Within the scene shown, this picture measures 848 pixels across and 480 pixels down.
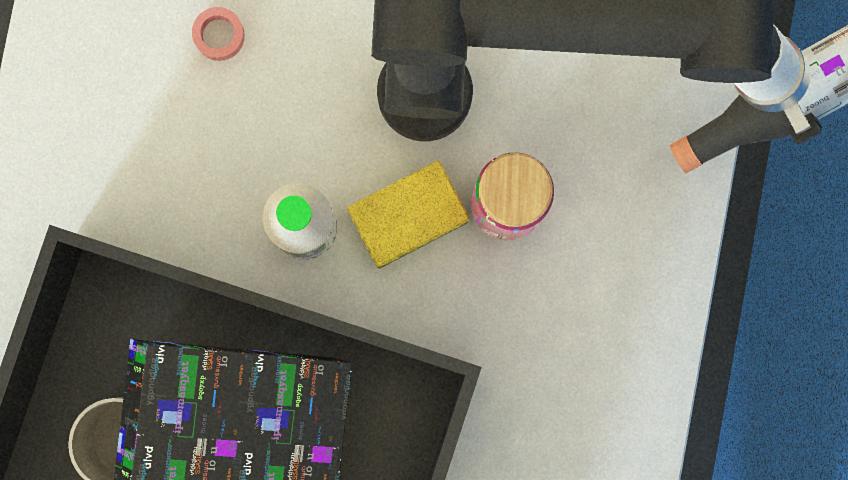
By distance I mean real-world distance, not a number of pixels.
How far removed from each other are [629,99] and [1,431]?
658mm

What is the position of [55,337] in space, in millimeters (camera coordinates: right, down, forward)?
(-347, 92, 1666)

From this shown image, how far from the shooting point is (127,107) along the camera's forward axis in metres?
1.685

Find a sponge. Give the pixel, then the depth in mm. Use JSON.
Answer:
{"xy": [408, 214], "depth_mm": 1650}

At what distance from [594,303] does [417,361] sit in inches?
6.93

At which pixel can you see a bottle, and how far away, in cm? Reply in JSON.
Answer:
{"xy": [772, 124], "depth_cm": 155.1}

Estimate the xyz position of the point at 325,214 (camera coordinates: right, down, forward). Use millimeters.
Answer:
(-87, -22, 1560)

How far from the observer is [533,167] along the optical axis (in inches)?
60.42

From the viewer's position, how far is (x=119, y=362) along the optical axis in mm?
1665

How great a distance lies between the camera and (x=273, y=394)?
153.6cm

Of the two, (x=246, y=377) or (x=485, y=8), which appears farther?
(x=246, y=377)

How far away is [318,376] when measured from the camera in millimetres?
1554

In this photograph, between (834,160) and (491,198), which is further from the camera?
(834,160)

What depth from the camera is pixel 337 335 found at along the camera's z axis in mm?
1668

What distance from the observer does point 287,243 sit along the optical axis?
5.107 feet

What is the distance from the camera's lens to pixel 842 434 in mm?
1784

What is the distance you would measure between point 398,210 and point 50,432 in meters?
0.387

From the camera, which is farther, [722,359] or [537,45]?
[722,359]

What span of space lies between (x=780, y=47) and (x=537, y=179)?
0.251 metres
